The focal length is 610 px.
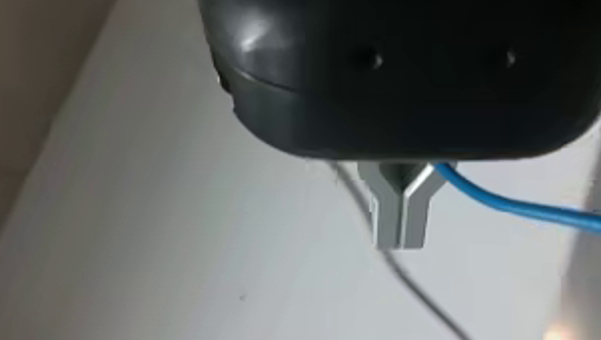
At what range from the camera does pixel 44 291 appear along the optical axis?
1.50m

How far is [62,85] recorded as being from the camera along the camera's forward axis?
182.9cm

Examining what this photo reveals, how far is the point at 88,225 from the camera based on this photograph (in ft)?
4.98

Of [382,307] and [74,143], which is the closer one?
[382,307]

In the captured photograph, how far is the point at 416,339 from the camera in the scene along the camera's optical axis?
87.2 centimetres

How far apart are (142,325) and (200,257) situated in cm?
18.3

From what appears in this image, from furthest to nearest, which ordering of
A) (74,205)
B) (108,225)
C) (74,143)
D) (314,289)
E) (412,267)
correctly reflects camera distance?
(74,143) > (74,205) > (108,225) > (314,289) > (412,267)

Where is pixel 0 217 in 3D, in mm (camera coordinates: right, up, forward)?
(-801, -129, 1706)

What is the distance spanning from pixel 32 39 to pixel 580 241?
1.72 m

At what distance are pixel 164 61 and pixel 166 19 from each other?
15.6 cm

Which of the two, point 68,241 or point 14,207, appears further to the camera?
point 14,207

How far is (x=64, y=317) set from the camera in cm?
140.8

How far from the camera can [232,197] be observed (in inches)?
49.53

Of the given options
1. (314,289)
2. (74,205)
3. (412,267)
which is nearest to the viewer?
(412,267)

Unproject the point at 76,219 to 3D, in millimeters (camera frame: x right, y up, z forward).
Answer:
(-553, -124, 1562)

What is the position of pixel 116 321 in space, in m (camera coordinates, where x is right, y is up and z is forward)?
(-0.385, -0.318, 1.297)

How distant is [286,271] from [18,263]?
0.89 m

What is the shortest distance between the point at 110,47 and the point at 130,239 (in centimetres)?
71.3

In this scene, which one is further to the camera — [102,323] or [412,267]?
[102,323]

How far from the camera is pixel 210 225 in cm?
125.9

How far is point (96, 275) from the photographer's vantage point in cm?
140.9

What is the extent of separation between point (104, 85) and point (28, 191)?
36.2cm

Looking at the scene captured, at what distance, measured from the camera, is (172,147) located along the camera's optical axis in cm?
146.0
